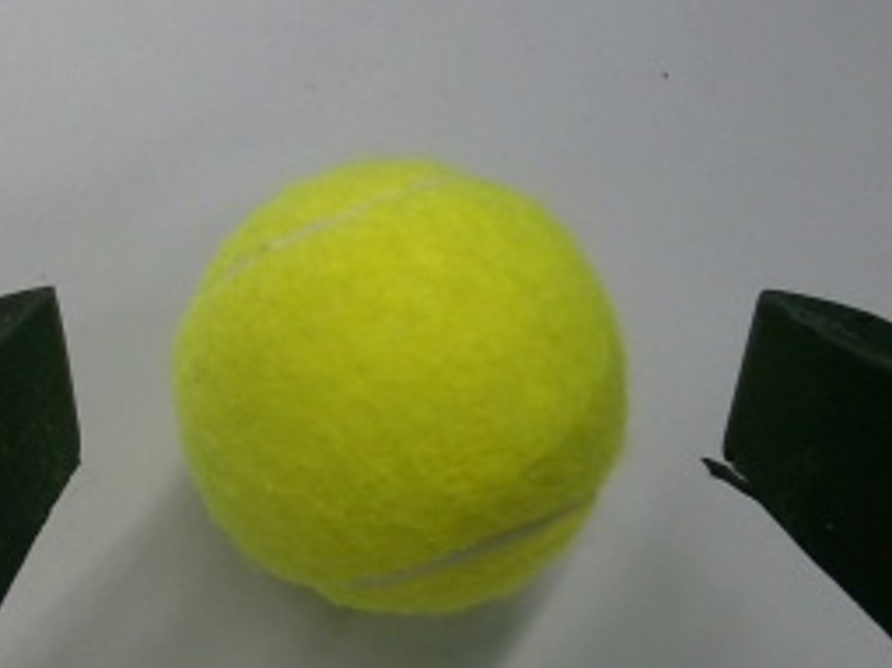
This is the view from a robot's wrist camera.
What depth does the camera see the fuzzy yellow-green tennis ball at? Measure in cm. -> 8.5
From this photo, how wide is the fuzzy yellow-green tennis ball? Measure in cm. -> 5.9
